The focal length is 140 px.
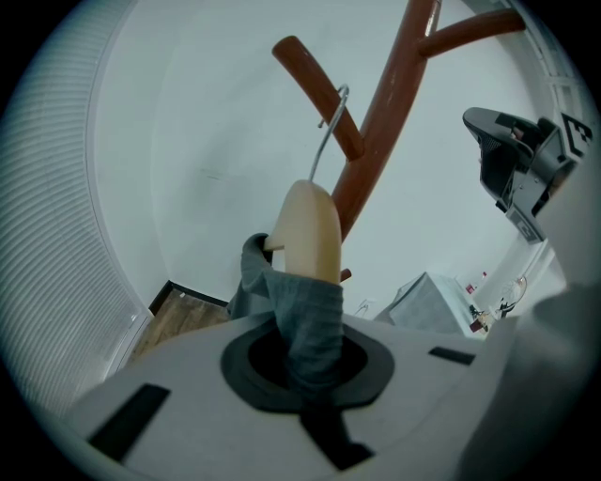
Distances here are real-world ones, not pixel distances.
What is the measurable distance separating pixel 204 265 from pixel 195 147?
1.842ft

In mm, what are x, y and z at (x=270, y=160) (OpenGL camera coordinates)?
(-100, 263, -424)

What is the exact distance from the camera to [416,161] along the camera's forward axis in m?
0.413

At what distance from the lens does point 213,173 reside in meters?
0.437

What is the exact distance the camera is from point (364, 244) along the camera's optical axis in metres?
0.608

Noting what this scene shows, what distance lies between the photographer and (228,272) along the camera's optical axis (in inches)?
26.89

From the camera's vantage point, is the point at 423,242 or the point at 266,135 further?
the point at 423,242

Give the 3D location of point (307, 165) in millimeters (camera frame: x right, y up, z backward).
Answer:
(20, 245, -435)

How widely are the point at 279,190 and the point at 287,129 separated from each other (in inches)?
7.96

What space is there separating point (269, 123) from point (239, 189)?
0.800 ft

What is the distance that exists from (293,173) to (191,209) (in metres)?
0.454

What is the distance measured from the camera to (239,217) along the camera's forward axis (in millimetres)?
528

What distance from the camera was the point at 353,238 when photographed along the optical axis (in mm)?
590

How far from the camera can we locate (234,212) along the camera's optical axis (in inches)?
20.37

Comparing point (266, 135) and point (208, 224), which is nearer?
point (266, 135)

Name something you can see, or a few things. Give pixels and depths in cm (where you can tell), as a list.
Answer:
- rack pole (390,103)
- pale wooden hanger (309,230)
- grey garment (305,311): 6.6 cm

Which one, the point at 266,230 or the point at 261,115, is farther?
the point at 266,230

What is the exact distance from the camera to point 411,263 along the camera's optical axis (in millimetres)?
677
